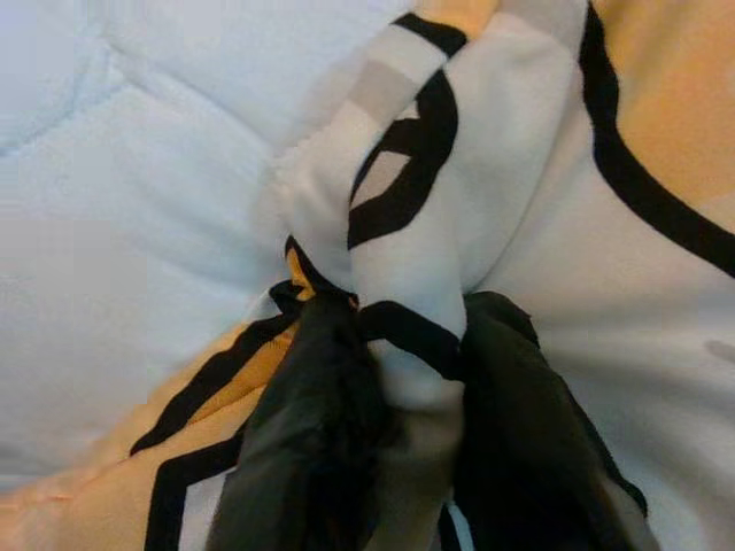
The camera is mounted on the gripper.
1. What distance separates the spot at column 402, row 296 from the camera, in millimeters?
approximately 68 mm
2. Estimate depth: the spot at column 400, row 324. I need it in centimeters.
approximately 6.8 cm
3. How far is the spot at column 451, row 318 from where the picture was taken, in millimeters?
approximately 70 mm
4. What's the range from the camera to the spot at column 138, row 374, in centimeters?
approximately 10.8 cm
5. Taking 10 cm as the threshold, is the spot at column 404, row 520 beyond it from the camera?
no
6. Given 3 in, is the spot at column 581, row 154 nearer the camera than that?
no
